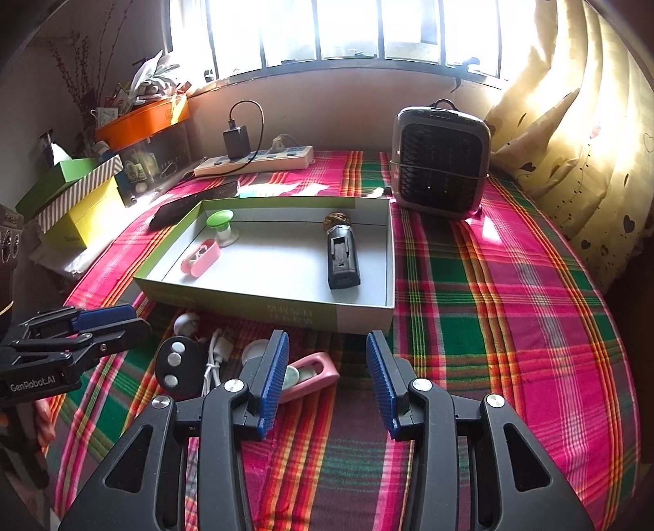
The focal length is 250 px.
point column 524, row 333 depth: 16.3 cm
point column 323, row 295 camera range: 21.3 cm
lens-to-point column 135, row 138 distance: 39.7 cm
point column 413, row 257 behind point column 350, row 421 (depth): 10.4 cm
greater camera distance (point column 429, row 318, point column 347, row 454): Point column 429, row 318
